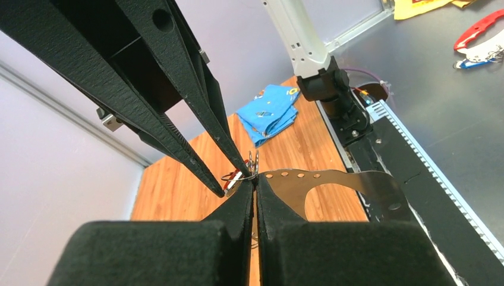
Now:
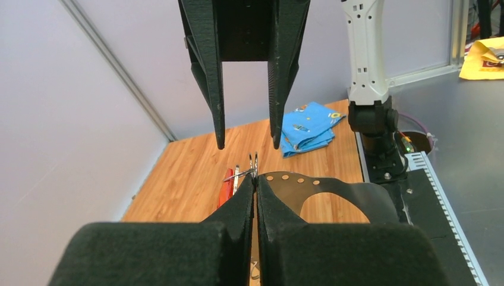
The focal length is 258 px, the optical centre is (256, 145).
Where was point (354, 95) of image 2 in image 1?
[298, 70]
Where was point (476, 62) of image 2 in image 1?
[406, 0]
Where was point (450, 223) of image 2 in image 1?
[422, 159]
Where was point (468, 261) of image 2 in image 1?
[445, 189]
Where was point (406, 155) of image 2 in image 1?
[367, 109]
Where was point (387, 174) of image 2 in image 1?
[354, 131]
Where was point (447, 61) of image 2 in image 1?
[380, 7]
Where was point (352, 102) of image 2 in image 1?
[298, 77]
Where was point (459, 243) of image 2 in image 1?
[434, 175]
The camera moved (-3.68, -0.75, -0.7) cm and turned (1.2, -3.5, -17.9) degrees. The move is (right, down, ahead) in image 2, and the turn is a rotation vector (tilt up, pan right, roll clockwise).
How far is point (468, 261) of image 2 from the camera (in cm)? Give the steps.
Same point in image 1: (445, 189)
Lens distortion: small
Without the rotation = (445, 189) rotated by (-1.2, 3.5, 17.9) degrees = (446, 258)
Shift in x = 446 - 468 = -22 px
Pixels from centre = 446 - 256 = 190 px
Depth = (focal length * move right - pixels from centre * move ahead) / shift = (258 * (-3.68) - 190 * (-0.7)) / (-22) = (-949.44 - (-133)) / (-22) = -816.44 / (-22) = 37.1 cm
